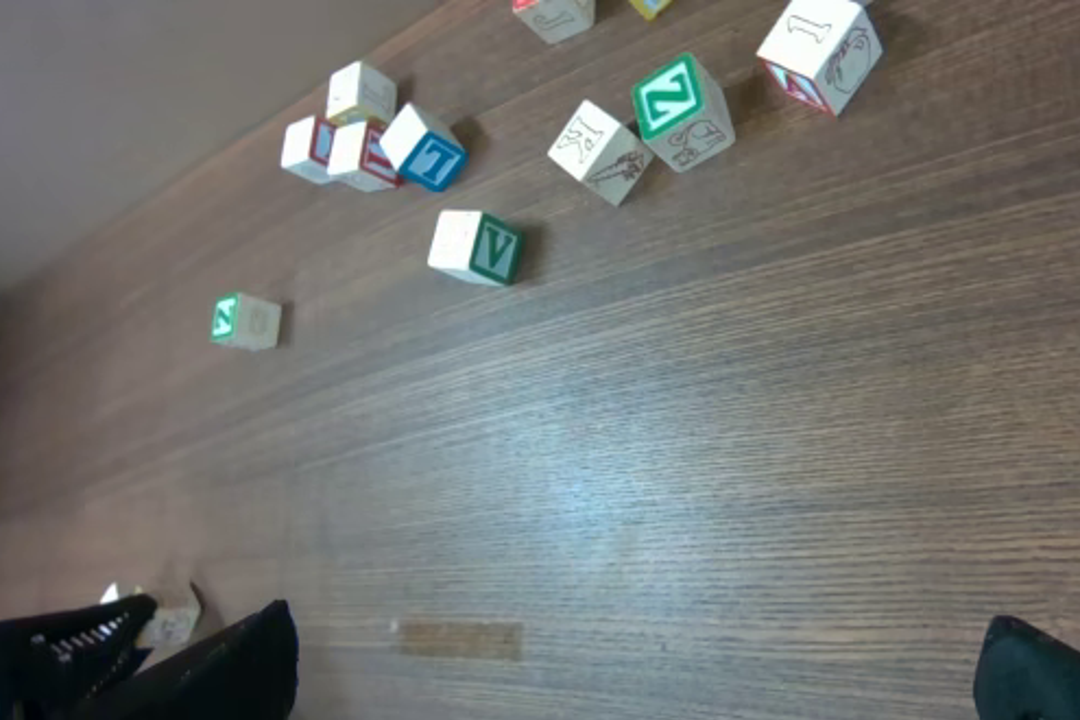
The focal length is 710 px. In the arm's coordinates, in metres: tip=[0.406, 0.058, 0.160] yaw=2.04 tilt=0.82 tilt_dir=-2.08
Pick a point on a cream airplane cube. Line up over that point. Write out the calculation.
Cream airplane cube: at (596, 151)
Spot straight below the gripper: (897, 593)
Offset right in the picture ≈ -0.107 m
Offset up in the picture ≈ 0.181 m
Picture right, in the arm's axes = (cos(yaw), sin(yaw)) = (cos(2.04), sin(2.04)) = (-0.452, 0.892)
Picture up, in the arm's axes = (-sin(yaw), cos(yaw)) = (-0.892, -0.452)
Move = offset right * picture right + offset up * picture up = -0.107 * (-0.452, 0.892) + 0.181 * (-0.892, -0.452) = (-0.113, -0.177) m
Target = tip + move = (0.406, 0.058) + (-0.113, -0.177) = (0.293, -0.119) m
Length of the move = sqrt((-0.113)^2 + (-0.177)^2) = 0.210 m
Lined up already (within 0.02 m)? 0.210 >= 0.02, so no
